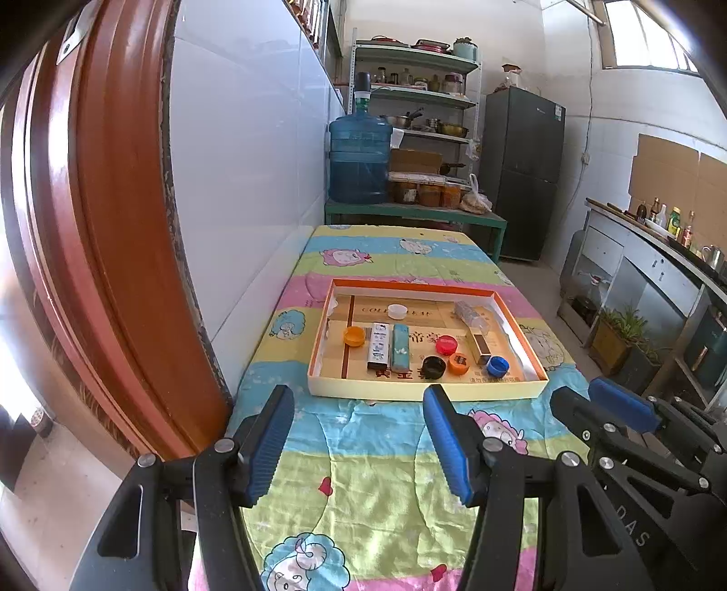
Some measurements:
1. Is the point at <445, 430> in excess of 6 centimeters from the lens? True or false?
True.
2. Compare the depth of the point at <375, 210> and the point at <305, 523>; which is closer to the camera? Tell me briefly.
The point at <305, 523> is the nearer one.
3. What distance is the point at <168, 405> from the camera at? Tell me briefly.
Depth: 19.2 centimeters.
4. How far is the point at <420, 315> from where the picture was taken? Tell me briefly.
Around 45.1 centimeters.
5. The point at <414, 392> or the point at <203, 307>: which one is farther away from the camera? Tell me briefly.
The point at <414, 392>.
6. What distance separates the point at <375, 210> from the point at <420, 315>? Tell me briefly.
My estimate is 77.9 centimeters.
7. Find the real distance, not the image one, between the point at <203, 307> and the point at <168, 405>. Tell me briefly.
Somewhere around 10.2 centimeters.
